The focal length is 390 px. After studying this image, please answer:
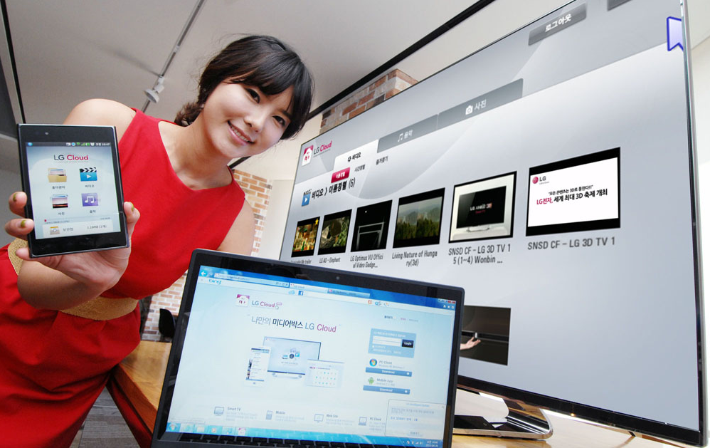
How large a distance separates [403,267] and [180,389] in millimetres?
991

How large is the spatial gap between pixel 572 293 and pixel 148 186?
43.7 inches

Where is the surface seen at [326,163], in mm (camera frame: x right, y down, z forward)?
(-173, -362, 2336)

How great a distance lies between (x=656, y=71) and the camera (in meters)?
0.90

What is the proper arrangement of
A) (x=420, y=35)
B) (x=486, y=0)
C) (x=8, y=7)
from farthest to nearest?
(x=8, y=7) → (x=420, y=35) → (x=486, y=0)

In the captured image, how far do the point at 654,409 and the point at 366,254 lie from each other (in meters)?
1.10

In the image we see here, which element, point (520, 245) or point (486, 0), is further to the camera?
point (486, 0)

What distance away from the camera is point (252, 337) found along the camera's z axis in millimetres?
603

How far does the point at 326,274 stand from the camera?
65 centimetres

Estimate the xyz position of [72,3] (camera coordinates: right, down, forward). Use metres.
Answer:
(-2.10, -1.64, 2.90)

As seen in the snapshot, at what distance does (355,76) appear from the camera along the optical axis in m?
3.06

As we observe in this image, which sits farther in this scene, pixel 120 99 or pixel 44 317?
pixel 120 99

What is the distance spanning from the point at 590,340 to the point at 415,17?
2133 mm

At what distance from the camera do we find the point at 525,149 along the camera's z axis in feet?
3.68

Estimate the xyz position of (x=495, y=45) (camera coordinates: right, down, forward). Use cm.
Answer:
(49, -62, 136)

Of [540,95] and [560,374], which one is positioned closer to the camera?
[560,374]

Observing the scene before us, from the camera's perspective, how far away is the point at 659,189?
0.82 meters

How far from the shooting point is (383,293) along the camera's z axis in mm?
675

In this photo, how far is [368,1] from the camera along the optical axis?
7.66ft

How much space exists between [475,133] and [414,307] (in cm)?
82

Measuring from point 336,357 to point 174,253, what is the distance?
2.21ft

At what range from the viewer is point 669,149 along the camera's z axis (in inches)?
32.4

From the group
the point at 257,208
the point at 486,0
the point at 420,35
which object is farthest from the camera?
the point at 257,208
